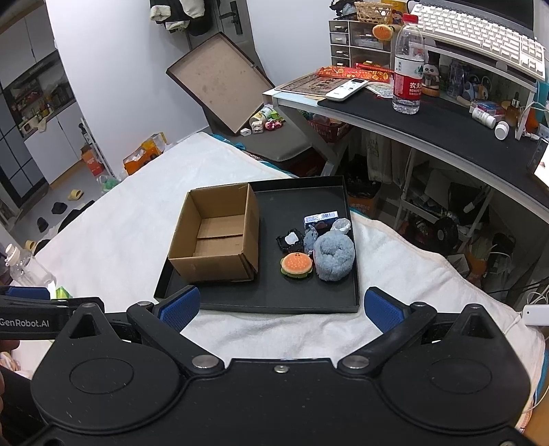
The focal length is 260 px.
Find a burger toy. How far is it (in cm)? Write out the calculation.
Position in the image: (296, 264)
Edges: (281, 265), (312, 265)
Span in pixels = 312 - 281 = 31 px
True span ≈ 5.9 cm
Distance from the camera = focal length × true span / span in pixels = 260 × 5.9 / 31 = 49.5 cm
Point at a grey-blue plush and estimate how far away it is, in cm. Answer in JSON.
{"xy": [335, 256], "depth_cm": 44.4}
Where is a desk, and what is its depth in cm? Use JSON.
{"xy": [446, 127], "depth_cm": 39.9}
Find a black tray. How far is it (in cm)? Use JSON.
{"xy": [275, 304], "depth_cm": 45.7}
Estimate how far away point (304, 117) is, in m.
0.724
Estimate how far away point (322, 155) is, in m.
0.919
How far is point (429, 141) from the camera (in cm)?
37.0
